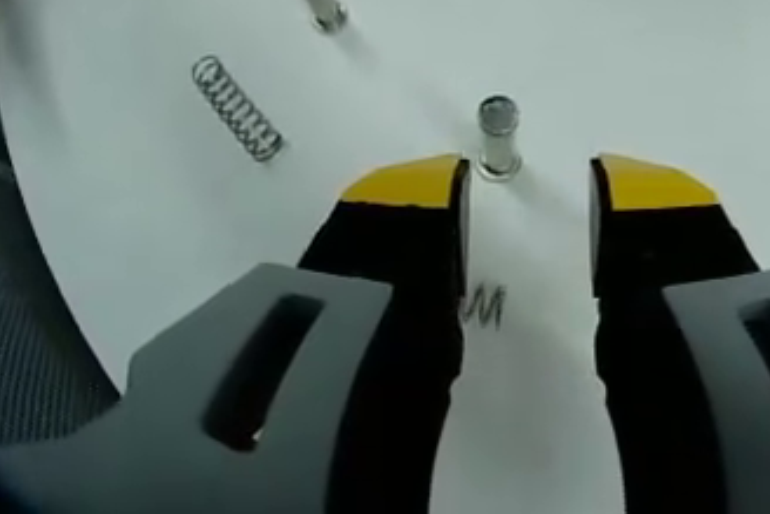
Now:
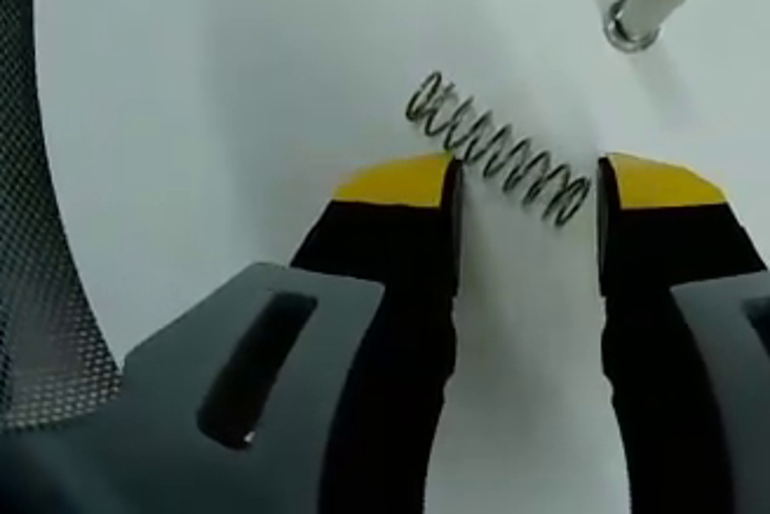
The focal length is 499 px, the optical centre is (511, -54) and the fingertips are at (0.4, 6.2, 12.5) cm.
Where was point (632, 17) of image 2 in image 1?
[492, 158]
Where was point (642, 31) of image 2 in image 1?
[508, 162]
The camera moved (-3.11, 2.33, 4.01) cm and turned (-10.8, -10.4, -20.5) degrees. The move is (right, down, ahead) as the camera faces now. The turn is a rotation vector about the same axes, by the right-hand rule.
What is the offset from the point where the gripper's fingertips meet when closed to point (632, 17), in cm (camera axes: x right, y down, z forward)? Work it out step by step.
In image 1: (492, 158)
Lens distortion: too large to triangulate
Depth ≈ 13.5 cm
Right of the camera = (x − centre x) × depth ÷ focal length = (632 − 511) × 13.5 ÷ 499 = 3.3 cm
Down from the camera = (y − centre y) × depth ÷ focal length = (17 − (-54)) × 13.5 ÷ 499 = 1.9 cm
Offset = (right, down, depth) − fingertips = (3.3, 1.9, 13.5) − (0.4, 6.2, 12.5) = (2.9, -4.3, 1.0) cm
Between the fingers? no
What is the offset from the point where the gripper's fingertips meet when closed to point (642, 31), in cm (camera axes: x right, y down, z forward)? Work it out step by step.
In image 1: (508, 162)
Lens distortion: too large to triangulate
Depth ≈ 13.7 cm
Right of the camera = (x − centre x) × depth ÷ focal length = (642 − 511) × 13.7 ÷ 499 = 3.6 cm
Down from the camera = (y − centre y) × depth ÷ focal length = (31 − (-54)) × 13.7 ÷ 499 = 2.3 cm
Offset = (right, down, depth) − fingertips = (3.6, 2.3, 13.7) − (0.4, 6.2, 12.5) = (3.2, -3.9, 1.2) cm
Between the fingers? no
